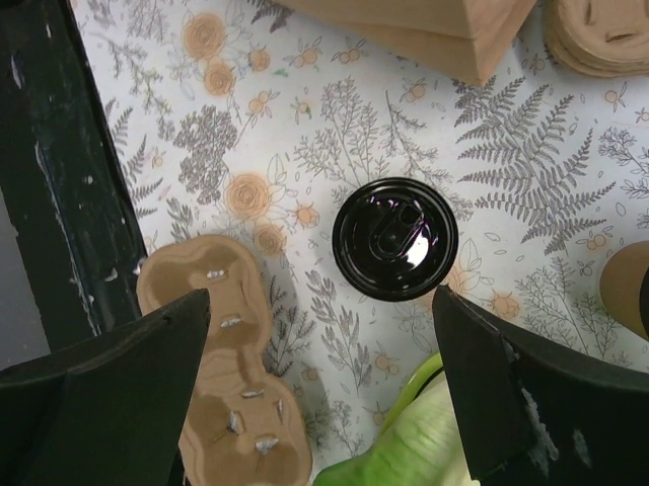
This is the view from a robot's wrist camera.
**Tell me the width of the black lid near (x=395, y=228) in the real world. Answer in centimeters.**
About 8.8 centimeters.

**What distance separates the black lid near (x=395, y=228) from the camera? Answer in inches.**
About 11.8 inches.

